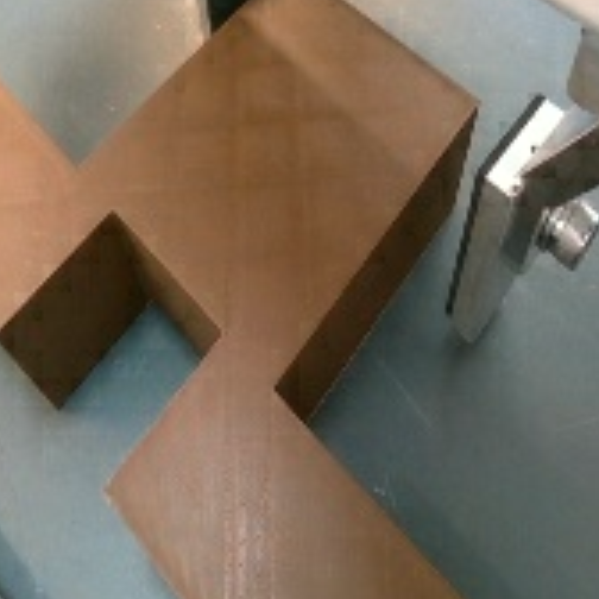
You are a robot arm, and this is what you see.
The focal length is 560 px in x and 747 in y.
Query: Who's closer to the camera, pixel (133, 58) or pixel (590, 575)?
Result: pixel (590, 575)
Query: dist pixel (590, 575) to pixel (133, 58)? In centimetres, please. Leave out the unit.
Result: 16.7
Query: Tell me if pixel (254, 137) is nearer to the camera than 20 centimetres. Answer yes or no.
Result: yes
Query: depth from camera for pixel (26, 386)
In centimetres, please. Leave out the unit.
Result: 14.0
